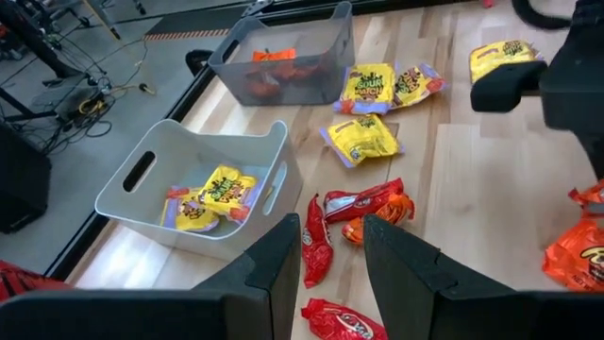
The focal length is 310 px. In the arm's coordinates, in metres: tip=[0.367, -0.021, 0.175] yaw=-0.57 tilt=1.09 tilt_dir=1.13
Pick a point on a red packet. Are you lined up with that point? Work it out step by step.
Red packet: at (336, 322)
Spot straight below the gripper: below the picture
Error right in the picture: about -0.028 m
Error up in the picture: about 0.014 m
Picture right, in the arm's axes = (cos(yaw), sin(yaw)) = (cos(-0.57), sin(-0.57)) = (0.842, -0.540)
Picture up, in the arm's axes = (-sin(yaw), cos(yaw)) = (0.540, 0.842)
Move = error right * picture right + error up * picture up = -0.028 * (0.842, -0.540) + 0.014 * (0.540, 0.842) = (-0.016, 0.027) m
Goal = tip + move = (0.367, -0.021) + (-0.016, 0.027) = (0.351, 0.006) m
Length of the move = sqrt((-0.016)^2 + 0.027^2) = 0.031 m
Lined up (within 0.02 m)? 0.031 >= 0.02, so no
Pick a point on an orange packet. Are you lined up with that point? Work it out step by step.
Orange packet: at (397, 211)
Spot straight below the gripper: below the picture
Error right in the picture: about 0.037 m
Error up in the picture: about 0.098 m
Picture right, in the arm's axes = (cos(yaw), sin(yaw)) = (cos(-0.57), sin(-0.57)) = (0.842, -0.540)
Picture up, in the arm's axes = (-sin(yaw), cos(yaw)) = (0.540, 0.842)
Move = error right * picture right + error up * picture up = 0.037 * (0.842, -0.540) + 0.098 * (0.540, 0.842) = (0.084, 0.063) m
Goal = tip + move = (0.367, -0.021) + (0.084, 0.063) = (0.451, 0.042) m
Length of the move = sqrt(0.084^2 + 0.063^2) = 0.105 m
Lined up (within 0.02 m)? 0.105 >= 0.02, so no
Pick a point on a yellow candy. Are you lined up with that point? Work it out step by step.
Yellow candy: at (514, 51)
Spot straight below the gripper: below the picture
Error right in the picture: about 0.217 m
Error up in the picture: about 0.297 m
Picture right, in the arm's axes = (cos(yaw), sin(yaw)) = (cos(-0.57), sin(-0.57)) = (0.842, -0.540)
Picture up, in the arm's axes = (-sin(yaw), cos(yaw)) = (0.540, 0.842)
Move = error right * picture right + error up * picture up = 0.217 * (0.842, -0.540) + 0.297 * (0.540, 0.842) = (0.343, 0.133) m
Goal = tip + move = (0.367, -0.021) + (0.343, 0.133) = (0.710, 0.112) m
Length of the move = sqrt(0.343^2 + 0.133^2) = 0.368 m
Lined up (within 0.02 m)? 0.368 >= 0.02, so no
